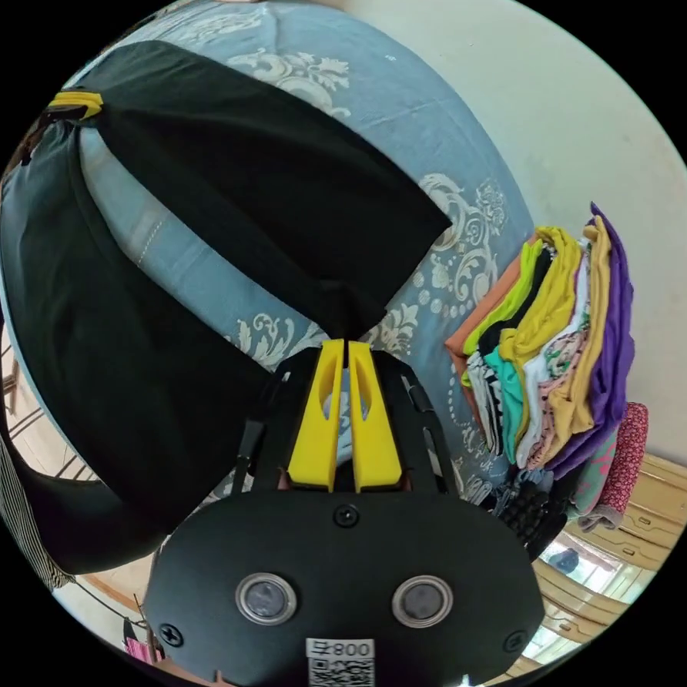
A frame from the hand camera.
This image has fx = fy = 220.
Which has the lower depth value, point x=478, y=182 or point x=253, y=304? Point x=253, y=304
Which has the lower depth value, point x=350, y=245 or point x=454, y=296? Point x=350, y=245
Which has the lower depth value, point x=334, y=538 or point x=433, y=320? Point x=334, y=538
Could you estimate how far point x=506, y=363 is from the camera (inches)? 9.5 inches
